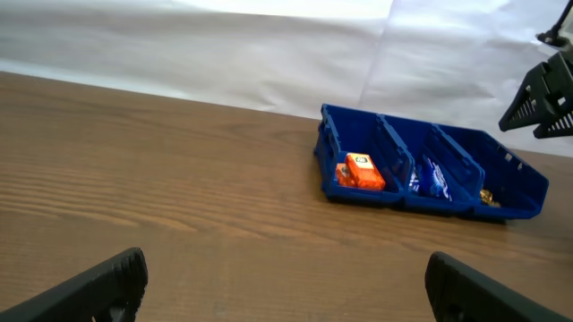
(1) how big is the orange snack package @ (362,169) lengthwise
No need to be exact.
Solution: 0.06 m.
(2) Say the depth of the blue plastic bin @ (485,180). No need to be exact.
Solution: 0.47 m.
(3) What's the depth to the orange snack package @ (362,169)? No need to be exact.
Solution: 0.39 m.
